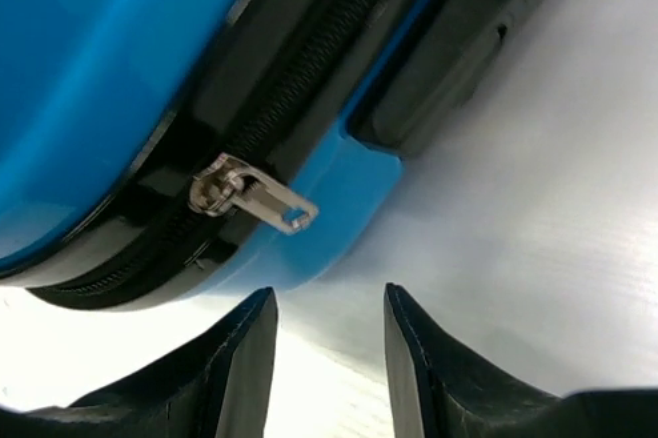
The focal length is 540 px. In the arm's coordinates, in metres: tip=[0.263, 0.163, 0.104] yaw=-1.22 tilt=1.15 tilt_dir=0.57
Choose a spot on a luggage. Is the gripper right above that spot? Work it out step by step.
Luggage: pixel (53, 40)
Where the gripper would land: (416, 320)
Error right in the image ≈ -0.014 m
Error up in the image ≈ 0.042 m
Image right, in the arm's axes = (cos(yaw), sin(yaw)) = (cos(-1.22), sin(-1.22)) = (0.344, -0.939)
Image up, in the arm's axes = (-sin(yaw), cos(yaw)) = (0.939, 0.344)
Move = error right × image right + error up × image up = -0.014 × (0.344, -0.939) + 0.042 × (0.939, 0.344) = (0.035, 0.028) m
Target = tip + move = (0.263, 0.163) + (0.035, 0.028) = (0.298, 0.191) m
Distance to move = √(0.035² + 0.028²) = 0.045 m
Lined up (within 0.02 m)? 0.045 ≥ 0.02, so no
